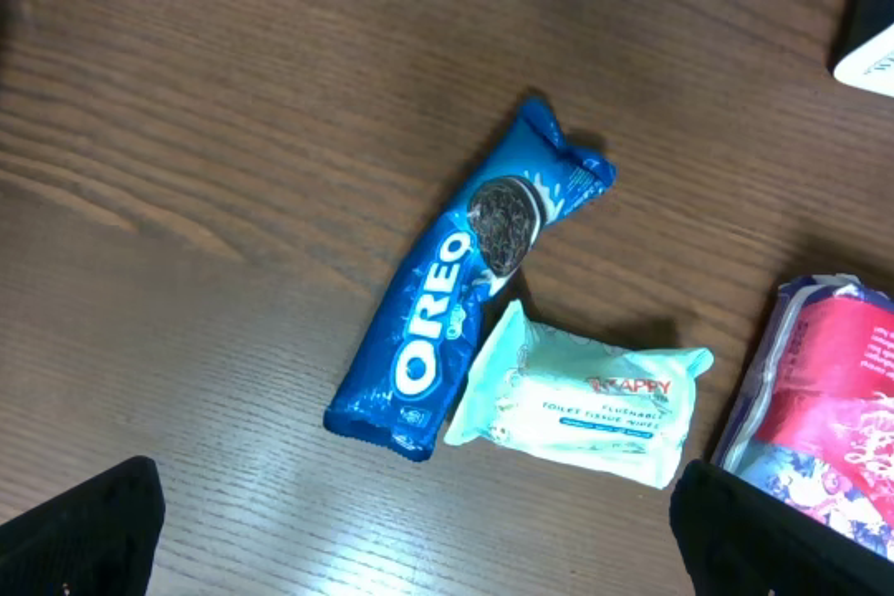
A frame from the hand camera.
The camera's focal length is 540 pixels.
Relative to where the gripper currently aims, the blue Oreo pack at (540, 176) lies six centimetres right and one centimetre up.
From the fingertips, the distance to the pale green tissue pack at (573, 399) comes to eighteen centimetres.
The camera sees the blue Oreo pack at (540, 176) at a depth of twenty-six centimetres.
